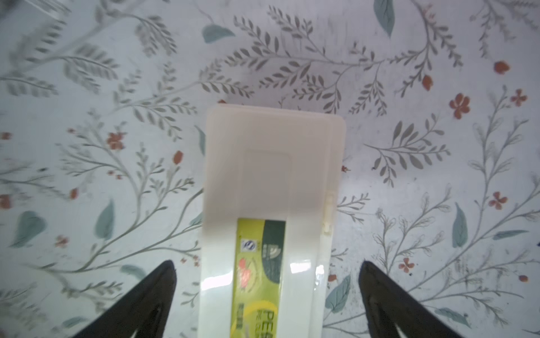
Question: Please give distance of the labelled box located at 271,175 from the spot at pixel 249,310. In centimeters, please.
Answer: About 8.3 centimeters apart.

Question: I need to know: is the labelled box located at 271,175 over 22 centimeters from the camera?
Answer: No.

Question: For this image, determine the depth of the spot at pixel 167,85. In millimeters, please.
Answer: It's roughly 139 millimeters from the lens.

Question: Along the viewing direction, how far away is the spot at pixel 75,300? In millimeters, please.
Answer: I'd estimate 152 millimeters.

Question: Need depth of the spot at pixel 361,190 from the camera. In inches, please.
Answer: Its depth is about 5.9 inches.

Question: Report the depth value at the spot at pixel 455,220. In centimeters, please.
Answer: I'd estimate 15.2 centimeters.

